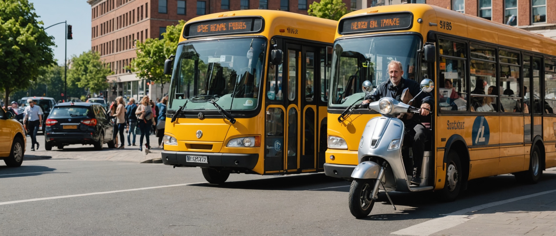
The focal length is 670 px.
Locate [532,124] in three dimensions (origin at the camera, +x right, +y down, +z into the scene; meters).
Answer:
(4.81, 0.13, 12.60)

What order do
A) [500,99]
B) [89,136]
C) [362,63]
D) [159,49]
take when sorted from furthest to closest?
[159,49] → [89,136] → [500,99] → [362,63]

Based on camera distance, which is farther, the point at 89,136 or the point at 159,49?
the point at 159,49

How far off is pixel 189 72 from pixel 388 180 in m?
4.63

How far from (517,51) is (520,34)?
367 mm

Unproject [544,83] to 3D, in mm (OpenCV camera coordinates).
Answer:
(5357, -687, 13414)

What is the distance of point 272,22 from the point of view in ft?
36.6

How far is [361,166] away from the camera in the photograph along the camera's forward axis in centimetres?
780

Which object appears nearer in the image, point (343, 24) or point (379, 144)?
point (379, 144)

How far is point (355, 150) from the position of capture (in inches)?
373

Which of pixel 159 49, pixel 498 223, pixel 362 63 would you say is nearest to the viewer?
pixel 498 223

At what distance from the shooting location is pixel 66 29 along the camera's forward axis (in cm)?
6575

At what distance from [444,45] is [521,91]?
3469 mm

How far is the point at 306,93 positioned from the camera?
39.3 ft

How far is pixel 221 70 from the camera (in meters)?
11.2

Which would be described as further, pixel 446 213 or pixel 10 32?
pixel 10 32

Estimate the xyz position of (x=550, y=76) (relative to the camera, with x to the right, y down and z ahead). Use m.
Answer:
(5.62, -0.86, 13.75)

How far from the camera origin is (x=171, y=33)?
63.1 m

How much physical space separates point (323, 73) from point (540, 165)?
4.66 meters

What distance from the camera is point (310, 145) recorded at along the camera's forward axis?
12039 mm

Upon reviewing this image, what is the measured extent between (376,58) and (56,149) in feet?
55.5

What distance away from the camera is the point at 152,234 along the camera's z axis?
6.98 m

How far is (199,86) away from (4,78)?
33.7m
